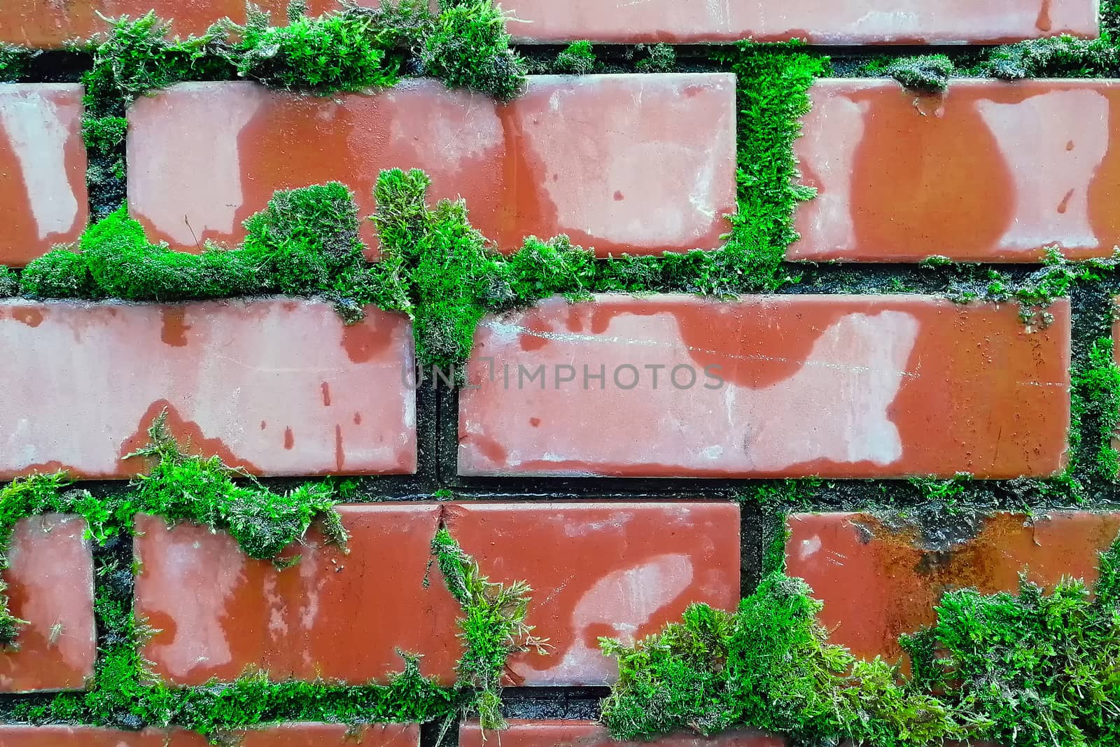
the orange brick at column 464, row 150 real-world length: 24.0 cm.
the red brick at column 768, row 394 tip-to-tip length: 23.9 cm.
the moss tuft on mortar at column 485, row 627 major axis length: 8.1 cm.
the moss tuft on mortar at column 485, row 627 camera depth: 31.9 cm.
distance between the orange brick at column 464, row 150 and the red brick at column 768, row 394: 15.5 cm.
